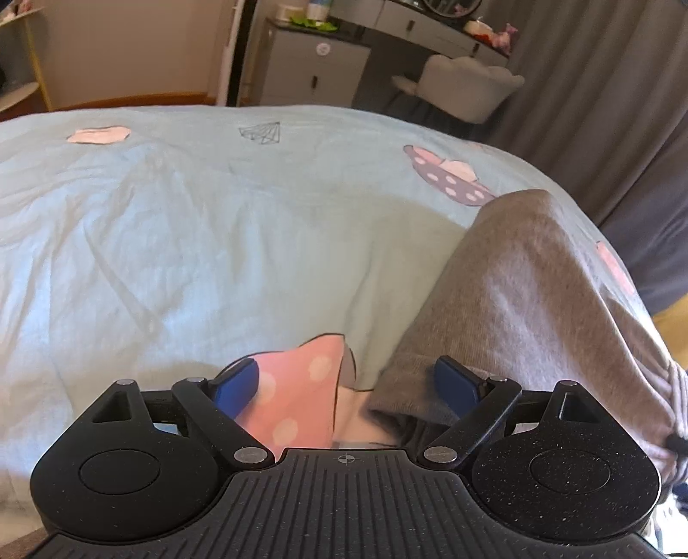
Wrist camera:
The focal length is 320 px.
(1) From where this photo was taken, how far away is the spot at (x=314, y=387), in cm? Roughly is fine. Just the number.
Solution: 18
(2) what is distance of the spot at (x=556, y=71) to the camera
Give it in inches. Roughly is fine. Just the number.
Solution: 42
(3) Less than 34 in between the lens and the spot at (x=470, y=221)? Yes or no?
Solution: Yes.
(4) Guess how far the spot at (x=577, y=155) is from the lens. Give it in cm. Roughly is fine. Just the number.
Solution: 110
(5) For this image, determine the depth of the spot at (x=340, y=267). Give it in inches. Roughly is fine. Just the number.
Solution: 10
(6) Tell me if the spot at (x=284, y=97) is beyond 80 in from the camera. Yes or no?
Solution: No.
